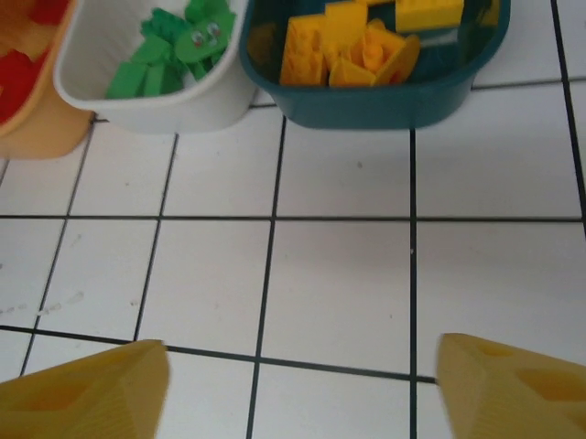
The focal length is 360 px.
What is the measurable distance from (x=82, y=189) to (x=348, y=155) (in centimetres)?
24.4

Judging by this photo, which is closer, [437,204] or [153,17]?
[437,204]

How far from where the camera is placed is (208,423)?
0.24 meters

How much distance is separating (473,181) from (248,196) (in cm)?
16.1

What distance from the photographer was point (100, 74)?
0.32 m

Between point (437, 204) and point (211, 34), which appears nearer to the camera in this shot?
point (437, 204)

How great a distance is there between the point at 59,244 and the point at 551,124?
397 millimetres

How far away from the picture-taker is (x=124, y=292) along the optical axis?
0.29 metres

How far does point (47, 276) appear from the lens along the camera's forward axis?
31.3 centimetres

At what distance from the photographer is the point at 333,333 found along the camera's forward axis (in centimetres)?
23.5

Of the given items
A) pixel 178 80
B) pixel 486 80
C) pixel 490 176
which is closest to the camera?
pixel 490 176

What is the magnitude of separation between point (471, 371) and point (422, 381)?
0.514ft

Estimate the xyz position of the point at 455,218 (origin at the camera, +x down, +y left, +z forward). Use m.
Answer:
(-0.003, -0.107, 0.237)

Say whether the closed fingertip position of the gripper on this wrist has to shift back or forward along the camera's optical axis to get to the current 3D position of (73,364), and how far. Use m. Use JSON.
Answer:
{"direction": "back", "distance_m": 0.017}

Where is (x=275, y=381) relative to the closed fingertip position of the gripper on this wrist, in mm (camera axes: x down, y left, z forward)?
(69, 14, 143)

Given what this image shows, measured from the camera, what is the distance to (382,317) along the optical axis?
230 millimetres

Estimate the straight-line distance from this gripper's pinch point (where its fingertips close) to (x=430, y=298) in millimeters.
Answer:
158

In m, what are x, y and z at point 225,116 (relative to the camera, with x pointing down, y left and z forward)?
(-0.086, 0.054, 0.289)

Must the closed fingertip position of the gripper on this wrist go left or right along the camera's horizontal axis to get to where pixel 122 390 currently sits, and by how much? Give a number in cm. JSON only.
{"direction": "left", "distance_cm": 3.6}

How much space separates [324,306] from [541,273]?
0.436 feet

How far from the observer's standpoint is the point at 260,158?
0.953ft

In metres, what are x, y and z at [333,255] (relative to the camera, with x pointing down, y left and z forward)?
(0.022, -0.028, 0.251)

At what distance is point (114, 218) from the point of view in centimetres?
31.2

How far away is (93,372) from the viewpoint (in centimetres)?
7.2

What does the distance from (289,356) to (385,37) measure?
0.22 meters

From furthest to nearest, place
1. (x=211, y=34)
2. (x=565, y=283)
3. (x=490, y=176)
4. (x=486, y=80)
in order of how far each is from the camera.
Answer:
(x=211, y=34)
(x=486, y=80)
(x=490, y=176)
(x=565, y=283)

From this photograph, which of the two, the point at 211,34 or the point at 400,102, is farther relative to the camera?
the point at 211,34
